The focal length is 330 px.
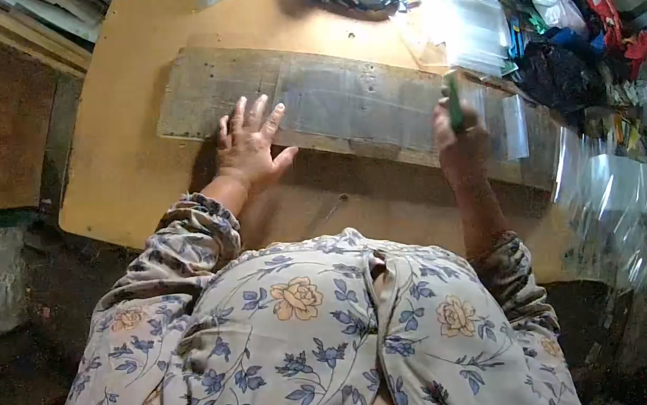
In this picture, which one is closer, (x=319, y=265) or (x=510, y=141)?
(x=319, y=265)

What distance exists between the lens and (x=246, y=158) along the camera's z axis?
0.426 meters

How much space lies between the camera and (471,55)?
20.71 inches

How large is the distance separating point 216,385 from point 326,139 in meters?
0.379

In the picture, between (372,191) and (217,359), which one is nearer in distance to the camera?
(217,359)

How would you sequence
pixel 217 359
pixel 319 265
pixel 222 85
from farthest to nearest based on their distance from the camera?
pixel 222 85
pixel 319 265
pixel 217 359

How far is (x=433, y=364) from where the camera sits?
0.190 metres

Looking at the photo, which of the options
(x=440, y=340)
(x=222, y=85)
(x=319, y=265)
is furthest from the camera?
(x=222, y=85)

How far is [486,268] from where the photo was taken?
33.9 cm

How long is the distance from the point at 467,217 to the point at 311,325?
0.844ft

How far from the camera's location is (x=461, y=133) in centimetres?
35.5

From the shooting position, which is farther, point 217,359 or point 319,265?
point 319,265

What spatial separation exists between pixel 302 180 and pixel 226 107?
0.541 feet

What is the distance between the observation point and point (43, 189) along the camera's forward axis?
1.484 meters

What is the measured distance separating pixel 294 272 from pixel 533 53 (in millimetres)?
636

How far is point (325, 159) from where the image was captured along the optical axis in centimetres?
48.8

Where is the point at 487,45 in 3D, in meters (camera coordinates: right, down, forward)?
(0.330, -0.297, 0.527)

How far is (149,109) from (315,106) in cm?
28.8

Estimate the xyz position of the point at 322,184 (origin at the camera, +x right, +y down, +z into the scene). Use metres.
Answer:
(-0.002, -0.027, 0.492)

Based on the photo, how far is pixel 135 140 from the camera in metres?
0.483

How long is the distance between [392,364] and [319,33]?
1.705ft

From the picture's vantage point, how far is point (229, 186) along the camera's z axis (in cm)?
40.7

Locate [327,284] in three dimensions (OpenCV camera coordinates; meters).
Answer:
(0.004, 0.058, 0.227)
